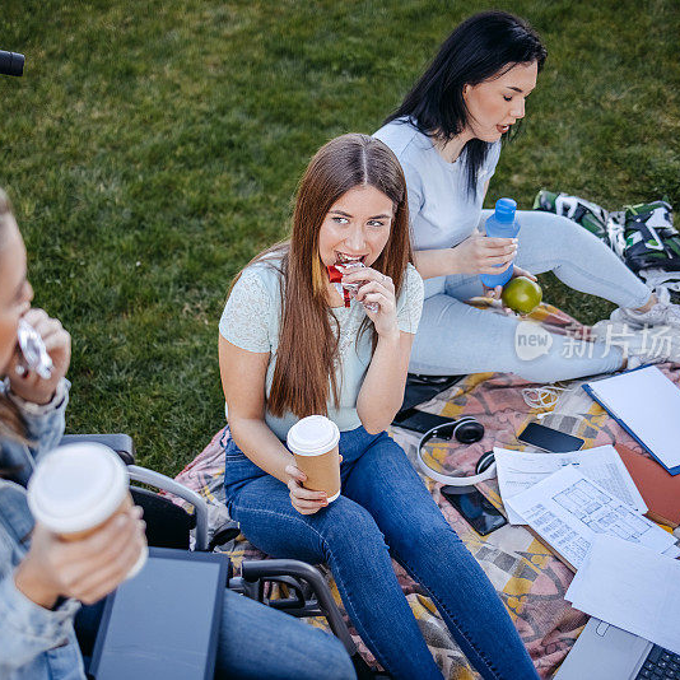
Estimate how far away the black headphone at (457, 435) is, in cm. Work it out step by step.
Opposite edges: (416, 462), (494, 462)
Physical span across the line of sight: about 32.8 cm
Apparent span = 494 - 416 = 78 px
Focal length: about 700 px
Distance = focal length * physical span / apparent span = 700 * 32.8 / 78 = 294.4 cm
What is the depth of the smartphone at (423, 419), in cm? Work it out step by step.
Opposite edges: (392, 424), (454, 420)
Physical span across the line of sight: about 26.7 cm
Apparent span = sqrt((454 - 392)^2 + (424 - 420)^2) = 62 px
Distance = focal length * physical span / apparent span = 700 * 26.7 / 62 = 301.5 cm
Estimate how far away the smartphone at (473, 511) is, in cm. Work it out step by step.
Opposite edges: (444, 486), (489, 534)
Physical span across the line of sight: about 25.2 cm
Apparent span = sqrt((489 - 444)^2 + (534 - 486)^2) = 66 px
Distance = focal length * physical span / apparent span = 700 * 25.2 / 66 = 267.3 cm
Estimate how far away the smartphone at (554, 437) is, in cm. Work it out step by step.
Opposite edges: (522, 430), (579, 450)
Physical span across the line of sight: about 25.2 cm
Apparent span = sqrt((579 - 522)^2 + (450 - 430)^2) = 60 px
Distance = focal length * physical span / apparent span = 700 * 25.2 / 60 = 294.0 cm
